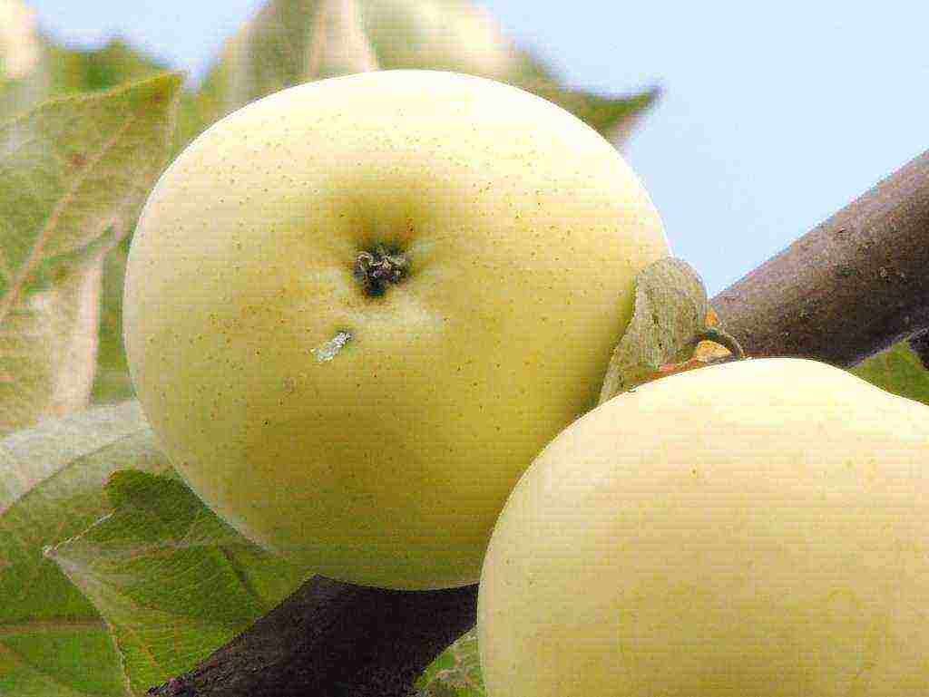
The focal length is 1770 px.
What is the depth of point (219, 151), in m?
0.242
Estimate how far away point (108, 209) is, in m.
0.314
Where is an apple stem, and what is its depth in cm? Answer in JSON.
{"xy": [721, 341], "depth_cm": 24.9}
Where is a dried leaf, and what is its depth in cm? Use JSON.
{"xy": [659, 324], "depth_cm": 23.6}
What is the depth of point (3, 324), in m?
0.326
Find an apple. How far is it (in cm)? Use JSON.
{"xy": [381, 311], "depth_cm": 23.3}
